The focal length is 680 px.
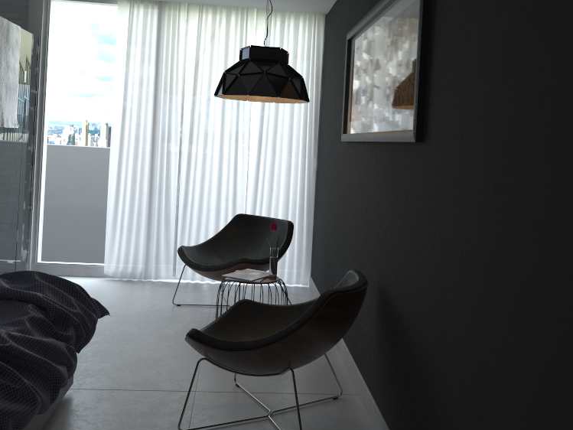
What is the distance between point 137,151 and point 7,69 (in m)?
1.29

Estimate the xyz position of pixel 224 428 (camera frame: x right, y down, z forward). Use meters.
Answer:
(-0.28, 0.96, 3.15)

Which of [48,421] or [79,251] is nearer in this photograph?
[48,421]

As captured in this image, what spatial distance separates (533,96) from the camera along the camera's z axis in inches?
63.4

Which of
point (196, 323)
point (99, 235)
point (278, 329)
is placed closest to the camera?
point (278, 329)

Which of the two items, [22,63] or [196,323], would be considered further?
[22,63]

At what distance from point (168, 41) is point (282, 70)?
88.4 inches

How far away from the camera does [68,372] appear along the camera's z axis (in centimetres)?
271

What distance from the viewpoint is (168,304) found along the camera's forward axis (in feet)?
17.5

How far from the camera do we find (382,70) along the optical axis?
133 inches

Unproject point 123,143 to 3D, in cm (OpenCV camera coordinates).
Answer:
(-144, -64, 600)

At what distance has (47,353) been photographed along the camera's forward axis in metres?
2.61

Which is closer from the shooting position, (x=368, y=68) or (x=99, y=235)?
(x=368, y=68)

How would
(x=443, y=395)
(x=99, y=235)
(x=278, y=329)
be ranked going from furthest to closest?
(x=99, y=235) → (x=278, y=329) → (x=443, y=395)

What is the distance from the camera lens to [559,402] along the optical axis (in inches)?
57.1

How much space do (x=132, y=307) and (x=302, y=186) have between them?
186cm

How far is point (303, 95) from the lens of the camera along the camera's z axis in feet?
13.4

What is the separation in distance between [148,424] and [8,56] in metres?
3.28

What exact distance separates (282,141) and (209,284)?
1.44 m

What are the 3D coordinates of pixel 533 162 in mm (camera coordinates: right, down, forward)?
(595, -126, 1602)

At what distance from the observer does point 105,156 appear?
6143 mm

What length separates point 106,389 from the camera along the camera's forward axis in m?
3.55

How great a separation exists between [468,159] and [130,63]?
4499 millimetres
